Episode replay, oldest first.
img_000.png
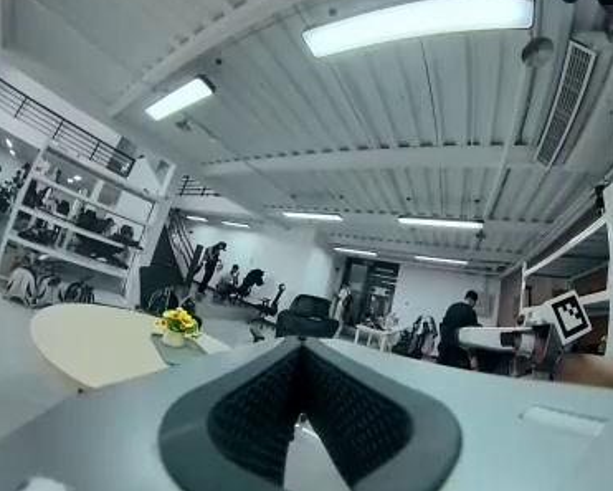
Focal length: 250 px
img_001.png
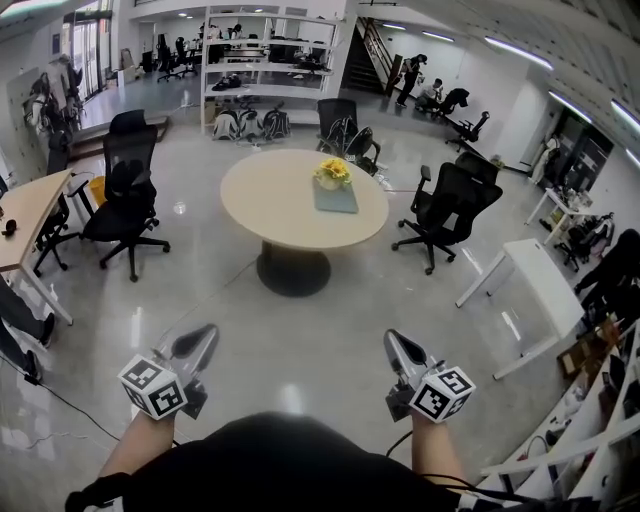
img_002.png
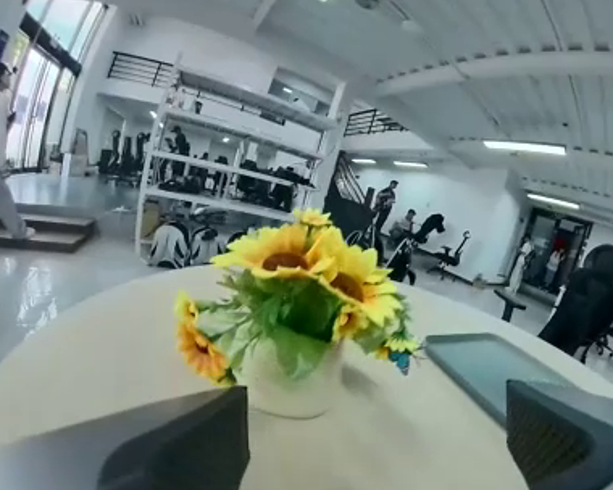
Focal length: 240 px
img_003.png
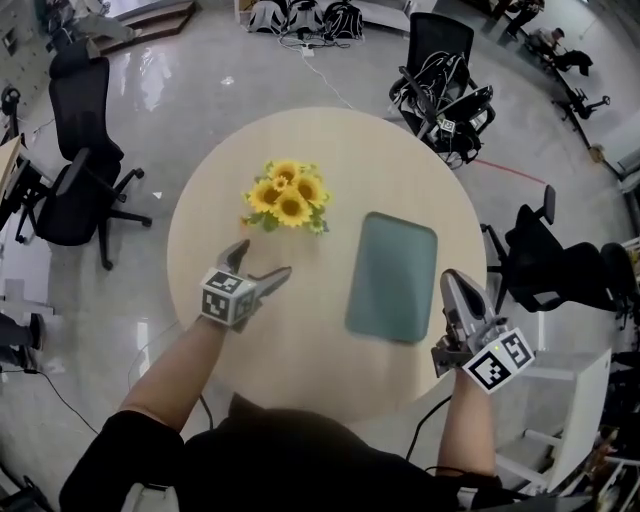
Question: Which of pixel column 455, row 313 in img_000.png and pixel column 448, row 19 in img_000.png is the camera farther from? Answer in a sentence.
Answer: Of pixel column 455, row 313 in img_000.png and pixel column 448, row 19 in img_000.png, the more distant from the viewpoint is pixel column 455, row 313 in img_000.png.

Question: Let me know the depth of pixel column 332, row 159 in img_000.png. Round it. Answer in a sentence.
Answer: Judging by eye, pixel column 332, row 159 in img_000.png is 2.9 m from the camera.

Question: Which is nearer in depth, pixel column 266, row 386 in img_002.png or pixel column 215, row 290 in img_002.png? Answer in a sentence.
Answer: Of pixel column 266, row 386 in img_002.png and pixel column 215, row 290 in img_002.png, the camera is closer to pixel column 266, row 386 in img_002.png.

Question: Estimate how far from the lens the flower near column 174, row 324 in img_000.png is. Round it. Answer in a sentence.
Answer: Relative to the camera, the flower near column 174, row 324 in img_000.png sits at a depth of 1.1 m.

